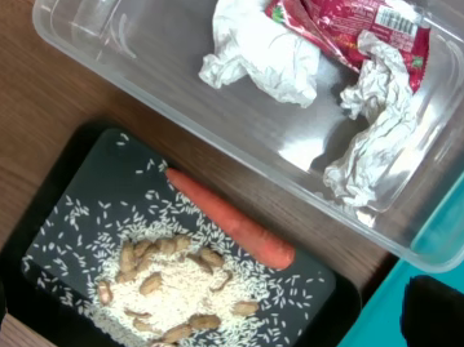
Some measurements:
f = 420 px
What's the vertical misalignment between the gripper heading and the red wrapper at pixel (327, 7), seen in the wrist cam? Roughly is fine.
Offset is 3 centimetres up.
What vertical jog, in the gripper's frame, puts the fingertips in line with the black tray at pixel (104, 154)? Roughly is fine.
Move 10 centimetres down.
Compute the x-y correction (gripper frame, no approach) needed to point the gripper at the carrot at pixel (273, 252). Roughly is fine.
Move the gripper 6 centimetres to the right and 16 centimetres down.
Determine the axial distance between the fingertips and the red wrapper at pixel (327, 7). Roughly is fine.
Around 25 centimetres to go.
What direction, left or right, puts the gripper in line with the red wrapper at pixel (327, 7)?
Right, as far as I can tell.
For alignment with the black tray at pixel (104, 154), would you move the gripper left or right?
Looks like left.
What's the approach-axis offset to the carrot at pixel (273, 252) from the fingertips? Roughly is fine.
About 20 centimetres along the axis.
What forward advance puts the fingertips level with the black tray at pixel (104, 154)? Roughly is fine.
It's 26 centimetres.
